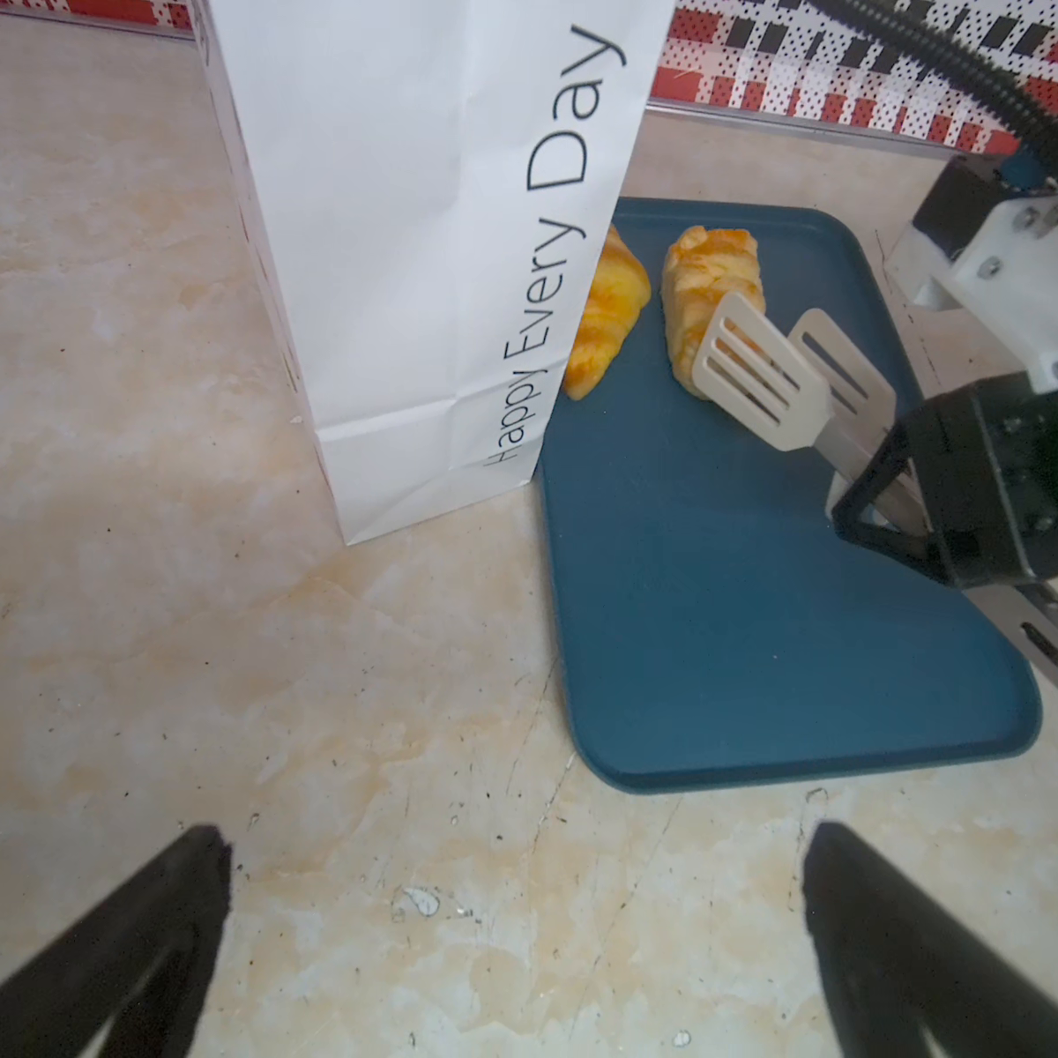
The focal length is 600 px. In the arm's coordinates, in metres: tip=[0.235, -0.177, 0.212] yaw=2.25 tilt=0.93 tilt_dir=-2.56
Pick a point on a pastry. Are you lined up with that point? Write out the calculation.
Pastry: at (711, 274)
Spot straight below the gripper: (451, 848)
Offset right in the picture ≈ 0.142 m
Offset up in the picture ≈ 0.293 m
Picture right, in the arm's axes = (cos(yaw), sin(yaw)) = (cos(2.25), sin(2.25)) = (-0.628, 0.778)
Picture up, in the arm's axes = (-sin(yaw), cos(yaw)) = (-0.778, -0.628)
Move = offset right * picture right + offset up * picture up = 0.142 * (-0.628, 0.778) + 0.293 * (-0.778, -0.628) = (-0.317, -0.074) m
Goal = tip + move = (0.235, -0.177) + (-0.317, -0.074) = (-0.082, -0.251) m
Distance to move = sqrt((-0.317)^2 + (-0.074)^2) = 0.326 m
Lined up (within 0.02 m)? 0.326 >= 0.02, so no
